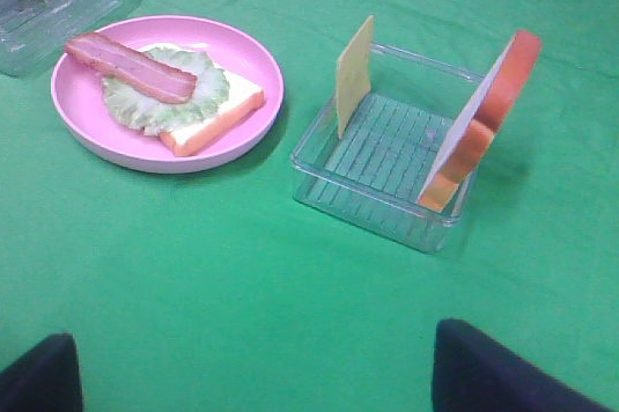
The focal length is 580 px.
(1) How far ahead along the tool axis is the bacon at pixel (157, 80) from the TCP?
Solution: approx. 420 mm
(2) Relative to the TCP, is the bacon at pixel (157, 80) off to the right?
Solution: nope
